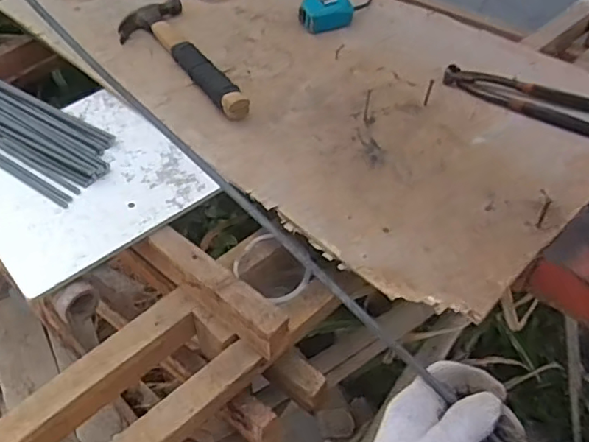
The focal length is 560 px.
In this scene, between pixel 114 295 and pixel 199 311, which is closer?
pixel 199 311

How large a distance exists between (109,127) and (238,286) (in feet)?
1.087

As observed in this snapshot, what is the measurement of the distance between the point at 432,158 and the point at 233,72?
0.323 m

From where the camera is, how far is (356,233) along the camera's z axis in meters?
0.655

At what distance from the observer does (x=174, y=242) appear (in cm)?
64.2

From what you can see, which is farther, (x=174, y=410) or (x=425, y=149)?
(x=425, y=149)

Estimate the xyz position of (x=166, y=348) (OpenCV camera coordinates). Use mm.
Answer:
(-152, 150, 648)

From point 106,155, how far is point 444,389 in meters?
0.506

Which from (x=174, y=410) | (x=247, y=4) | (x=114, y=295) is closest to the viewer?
(x=174, y=410)

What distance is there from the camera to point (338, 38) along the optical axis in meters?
0.909

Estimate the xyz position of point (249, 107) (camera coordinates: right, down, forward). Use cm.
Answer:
(-6.4, -15.5, 75.9)

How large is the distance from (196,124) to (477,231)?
0.380 metres

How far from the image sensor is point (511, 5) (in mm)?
1588

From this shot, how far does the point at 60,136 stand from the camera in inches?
29.28

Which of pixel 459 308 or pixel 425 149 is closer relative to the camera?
pixel 459 308

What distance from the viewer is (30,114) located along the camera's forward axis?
771 mm

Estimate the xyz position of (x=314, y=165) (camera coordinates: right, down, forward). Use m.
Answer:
(0.023, -0.071, 0.719)

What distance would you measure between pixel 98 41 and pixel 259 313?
59.3 centimetres

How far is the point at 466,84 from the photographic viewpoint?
2.671 feet

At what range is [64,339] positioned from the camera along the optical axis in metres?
1.372

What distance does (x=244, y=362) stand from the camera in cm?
61.3

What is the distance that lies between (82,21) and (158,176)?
0.437 metres

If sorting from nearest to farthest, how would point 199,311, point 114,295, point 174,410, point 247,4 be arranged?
point 174,410
point 199,311
point 114,295
point 247,4
